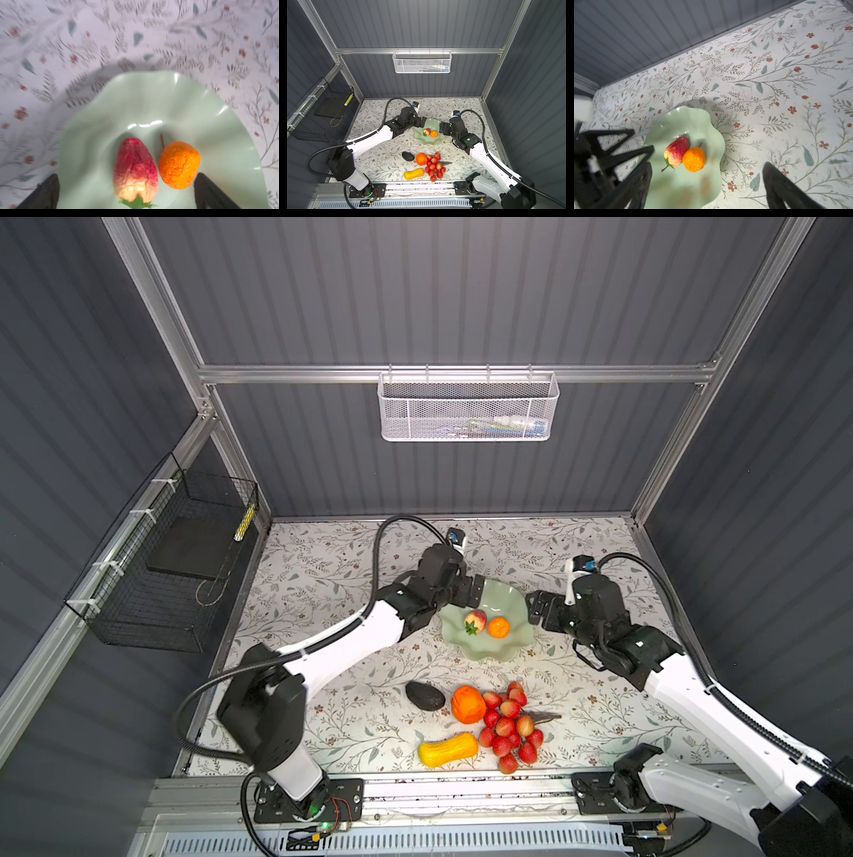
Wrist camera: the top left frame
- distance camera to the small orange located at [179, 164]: 0.171m
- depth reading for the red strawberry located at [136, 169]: 0.166m
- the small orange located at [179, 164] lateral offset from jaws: Right 0.061m
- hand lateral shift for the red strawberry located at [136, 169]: Right 0.012m
